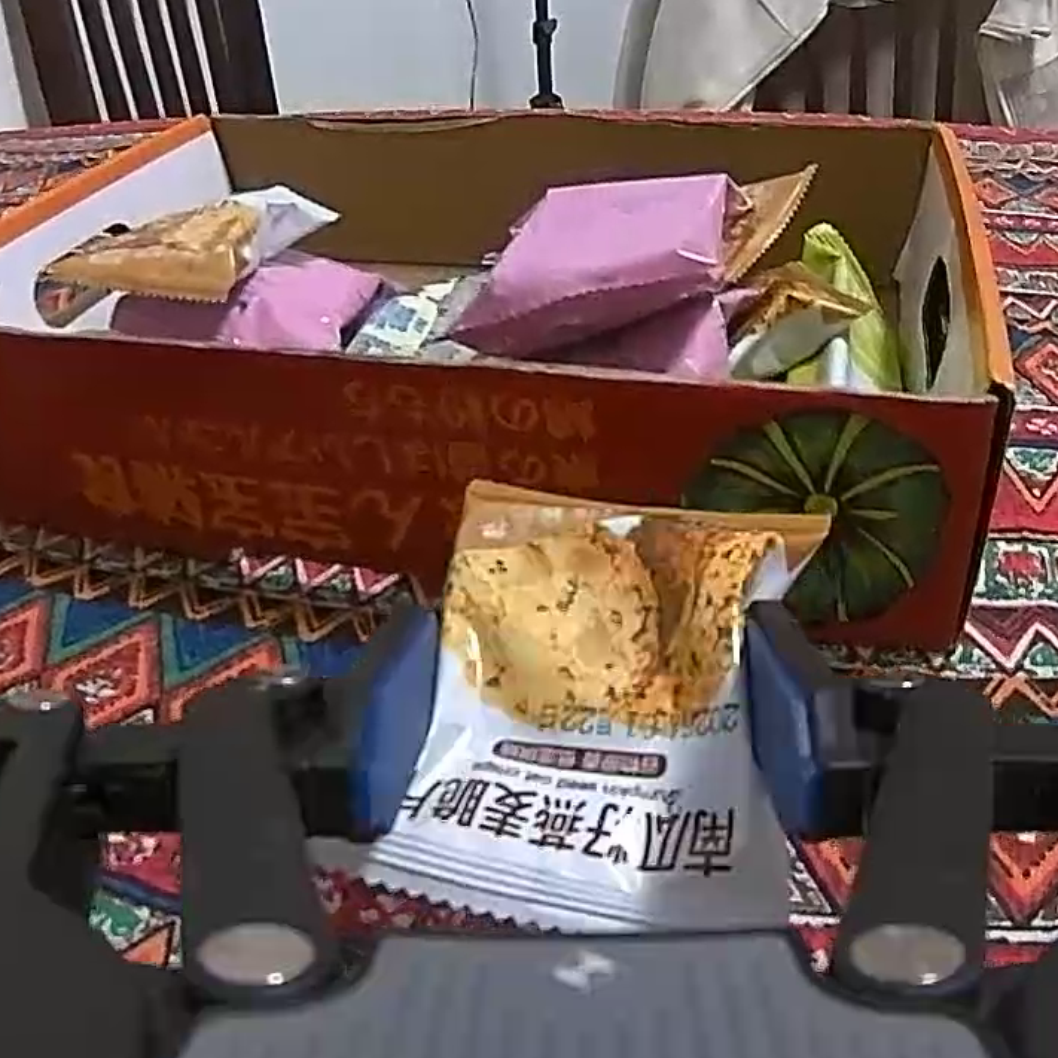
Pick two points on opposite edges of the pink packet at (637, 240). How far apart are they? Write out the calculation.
Real size ≈ 7.0 cm
Edges: (477, 296), (726, 210)
Size in the image = √((726 - 477)² + (296 - 210)²) = 263 px
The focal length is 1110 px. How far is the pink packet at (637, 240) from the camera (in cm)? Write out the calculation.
Distance from the camera = focal length · real size / size in the image = 1110 · 7.0 / 263 = 29.5 cm
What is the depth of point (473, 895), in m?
0.113
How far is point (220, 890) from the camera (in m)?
0.062
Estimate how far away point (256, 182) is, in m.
0.491
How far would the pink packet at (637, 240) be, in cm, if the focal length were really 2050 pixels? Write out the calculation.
Distance from the camera = focal length · real size / size in the image = 2050 · 7.0 / 263 = 54.6 cm
